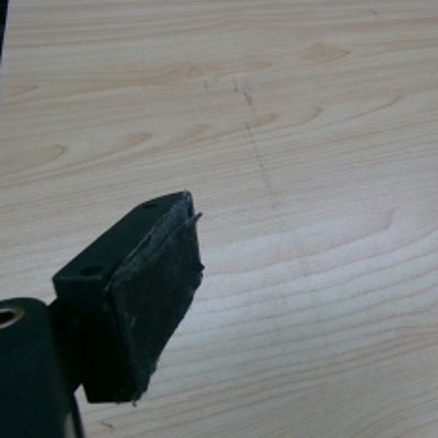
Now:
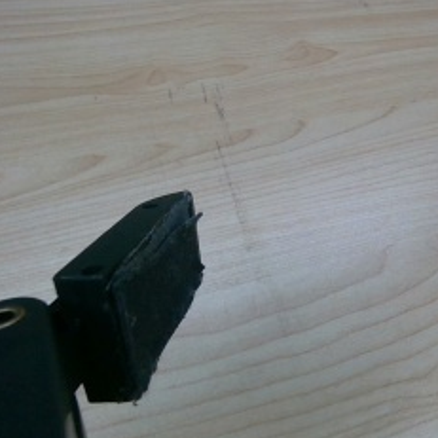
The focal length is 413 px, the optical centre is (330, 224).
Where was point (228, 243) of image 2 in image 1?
[256, 203]
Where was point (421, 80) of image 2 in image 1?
[424, 75]
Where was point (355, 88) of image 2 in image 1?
[365, 81]
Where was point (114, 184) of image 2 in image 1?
[161, 155]
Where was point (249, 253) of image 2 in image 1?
[274, 210]
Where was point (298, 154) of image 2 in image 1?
[316, 133]
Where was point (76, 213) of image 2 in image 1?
[130, 177]
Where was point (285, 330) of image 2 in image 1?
[305, 271]
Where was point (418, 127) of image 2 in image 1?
[421, 113]
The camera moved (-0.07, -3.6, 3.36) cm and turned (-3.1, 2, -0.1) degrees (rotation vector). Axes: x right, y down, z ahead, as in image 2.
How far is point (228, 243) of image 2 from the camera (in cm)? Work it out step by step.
Match in image 1: (256, 203)
Lens distortion: small
Without the rotation = (256, 203) rotated by (3.1, -2, 0.1) degrees = (241, 180)
Disparity in y = 180 - 243 = -63 px
Pixels from centre = 180 - 224 = -44 px
Depth = (focal length * move down - pixels from centre * move ahead) / disparity = (413 * (-3.6) - (-44) * 3.36) / (-63) = (-1486.8 - (-147.84)) / (-63) = -1338.96 / (-63) = 21.3 cm
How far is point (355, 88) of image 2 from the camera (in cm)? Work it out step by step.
Match in image 1: (365, 81)
Lens distortion: small
Without the rotation = (365, 81) rotated by (3.1, -2, 0.1) degrees = (351, 56)
Disparity in y = 56 - 88 = -32 px
Pixels from centre = 56 - 224 = -168 px
Depth = (focal length * move down - pixels from centre * move ahead) / disparity = (413 * (-3.6) - (-168) * 3.36) / (-32) = (-1486.8 - (-564.48)) / (-32) = -922.32 / (-32) = 28.8 cm
